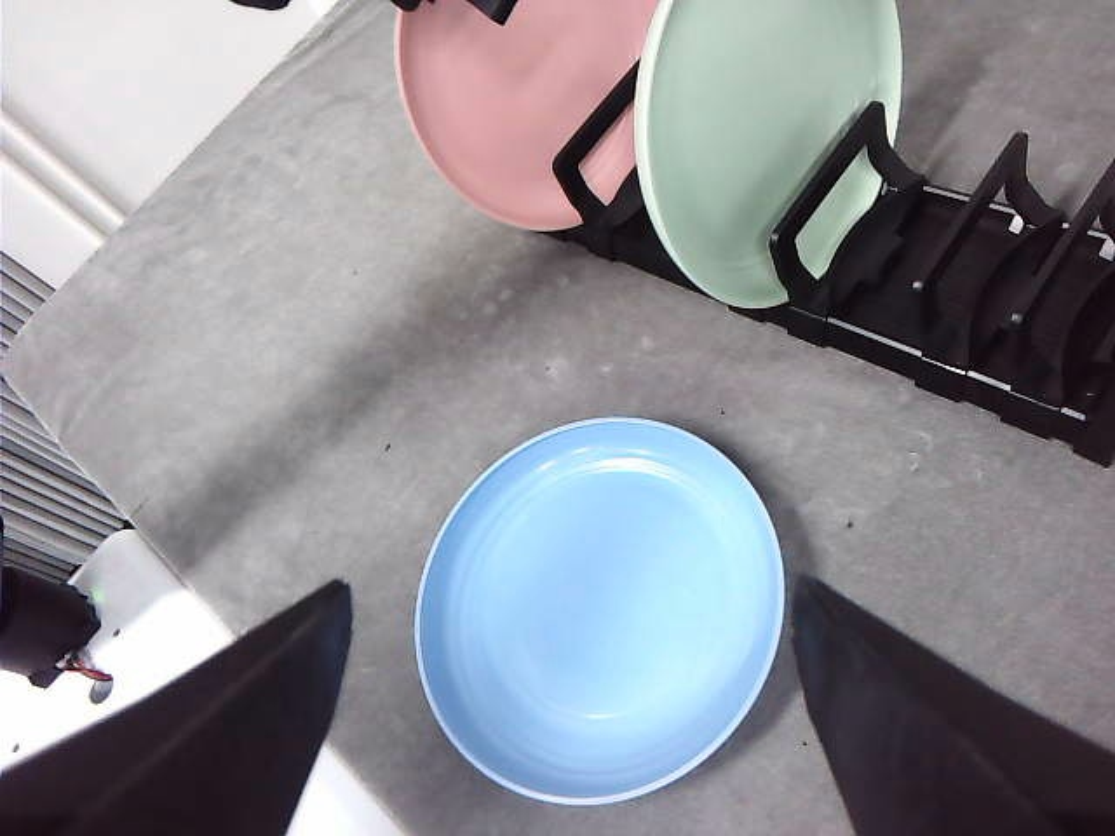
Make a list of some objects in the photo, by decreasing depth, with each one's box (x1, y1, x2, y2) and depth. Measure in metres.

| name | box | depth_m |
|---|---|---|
| pink plate | [395, 0, 657, 230] | 0.518 |
| green plate | [636, 0, 902, 308] | 0.412 |
| blue plate | [415, 418, 784, 805] | 0.411 |
| black dish rack | [552, 64, 1115, 467] | 0.405 |

